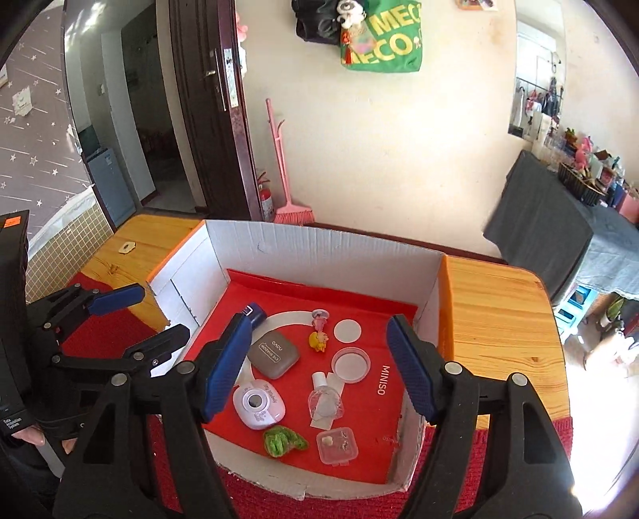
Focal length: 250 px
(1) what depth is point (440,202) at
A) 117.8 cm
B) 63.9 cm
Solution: A
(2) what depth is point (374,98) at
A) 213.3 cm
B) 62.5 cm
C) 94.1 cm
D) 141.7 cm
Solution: C
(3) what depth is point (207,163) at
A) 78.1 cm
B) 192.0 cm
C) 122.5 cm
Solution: C
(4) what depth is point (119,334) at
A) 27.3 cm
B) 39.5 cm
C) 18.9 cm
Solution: A
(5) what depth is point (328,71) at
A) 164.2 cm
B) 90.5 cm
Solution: B
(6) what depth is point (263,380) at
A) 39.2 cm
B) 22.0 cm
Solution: B
